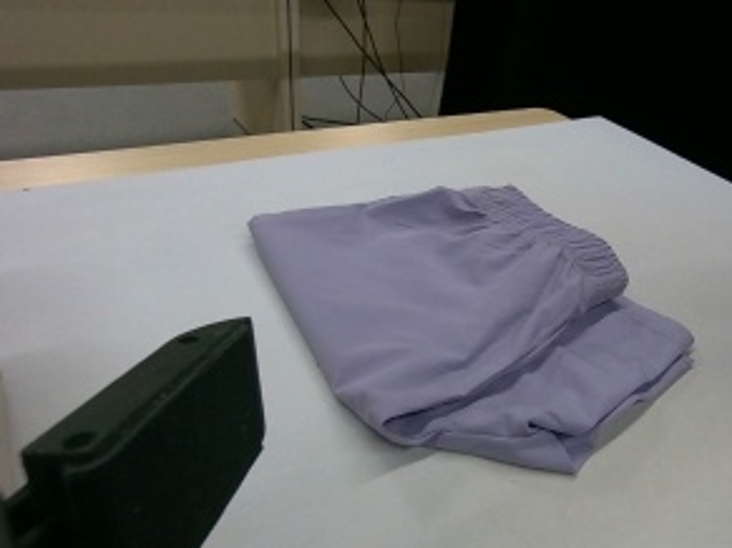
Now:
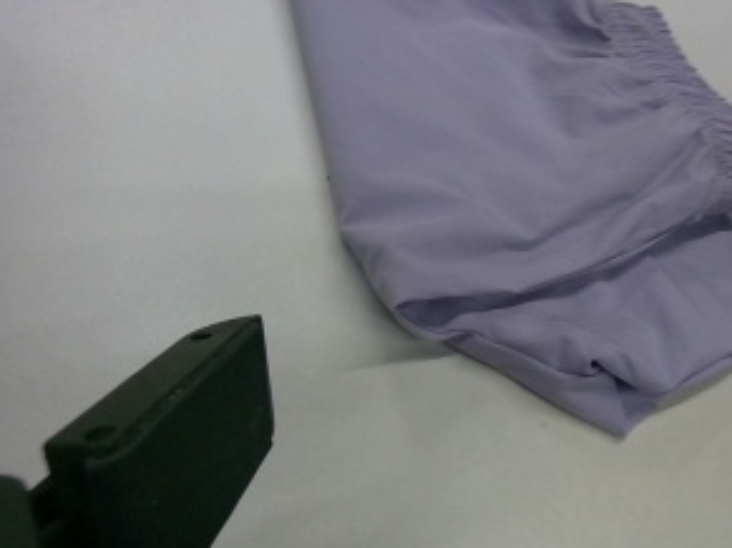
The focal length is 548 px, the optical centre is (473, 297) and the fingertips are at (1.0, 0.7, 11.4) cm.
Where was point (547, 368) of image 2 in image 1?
[500, 438]
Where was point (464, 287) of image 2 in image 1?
[425, 401]
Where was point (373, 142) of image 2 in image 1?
[341, 331]
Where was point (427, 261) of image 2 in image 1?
[396, 392]
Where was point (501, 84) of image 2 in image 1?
[420, 267]
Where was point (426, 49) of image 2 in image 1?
[362, 261]
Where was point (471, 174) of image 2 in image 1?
[413, 331]
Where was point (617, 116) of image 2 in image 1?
[504, 262]
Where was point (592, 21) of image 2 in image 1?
[470, 208]
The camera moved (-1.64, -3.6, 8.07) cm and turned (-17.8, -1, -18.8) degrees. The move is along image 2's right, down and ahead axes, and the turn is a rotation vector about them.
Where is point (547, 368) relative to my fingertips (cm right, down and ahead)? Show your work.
Match in image 1: (500, 438)
Lens distortion: small
With the camera's turn undone = (500, 438) rotated by (17.8, 1, 18.8) degrees = (490, 270)
Disparity in y = 270 - 368 = -98 px
Pixels from centre = 270 - 297 = -27 px
Depth = (focal length * move down - pixels from centre * move ahead) / disparity = (548 * (-3.6) - (-27) * 8.07) / (-98) = (-1972.8 - (-217.89)) / (-98) = -1754.91 / (-98) = 17.9 cm
Right of the camera = (x - centre x) * depth / focal length = (547 - 473) * 17.9 / 548 = 2.4 cm
Down from the camera = (y - centre y) * depth / focal length = (368 - 297) * 17.9 / 548 = 2.3 cm
Offset = (right, down, depth) - fingertips = (2.4, 2.3, 17.9) - (1.0, 0.7, 11.4) = (1.4, 1.6, 6.5) cm
Between the fingers? no
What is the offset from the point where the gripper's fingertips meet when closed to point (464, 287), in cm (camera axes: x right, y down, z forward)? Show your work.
Match in image 1: (425, 401)
Lens distortion: small
With the camera's turn undone = (425, 401) rotated by (17.8, 1, 18.8) degrees = (432, 213)
Disparity in y = 213 - 287 = -74 px
Pixels from centre = 213 - 297 = -84 px
Depth = (focal length * move down - pixels from centre * move ahead) / disparity = (548 * (-3.6) - (-84) * 8.07) / (-74) = (-1972.8 - (-677.88)) / (-74) = -1294.92 / (-74) = 17.5 cm
Right of the camera = (x - centre x) * depth / focal length = (464 - 473) * 17.5 / 548 = -0.3 cm
Down from the camera = (y - centre y) * depth / focal length = (287 - 297) * 17.5 / 548 = -0.3 cm
Offset = (right, down, depth) - fingertips = (-0.3, -0.3, 17.5) - (1.0, 0.7, 11.4) = (-1.3, -1.0, 6.1) cm
Between the fingers? no
